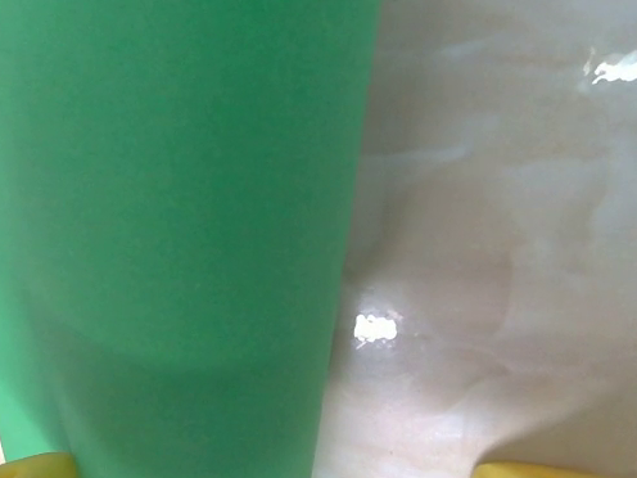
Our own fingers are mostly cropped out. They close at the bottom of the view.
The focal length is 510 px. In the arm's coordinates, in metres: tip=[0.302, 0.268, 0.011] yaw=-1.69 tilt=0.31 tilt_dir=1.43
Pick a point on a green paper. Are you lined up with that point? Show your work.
Green paper: pixel (140, 135)
Spot straight below the gripper: (282, 476)
Offset right in the image: about -0.015 m
Offset up in the image: about 0.063 m
Image right, in the arm's axes = (cos(yaw), sin(yaw)) = (cos(-1.69), sin(-1.69)) = (-0.119, -0.993)
Image up, in the arm's axes = (-sin(yaw), cos(yaw)) = (0.993, -0.119)
Move = offset right * image right + offset up * image up = -0.015 * (-0.119, -0.993) + 0.063 * (0.993, -0.119) = (0.064, 0.007) m
Goal = tip + move = (0.302, 0.268) + (0.064, 0.007) = (0.366, 0.275) m
Distance to move = sqrt(0.064^2 + 0.007^2) = 0.064 m
Lined up (within 0.02 m)? 0.064 >= 0.02, so no
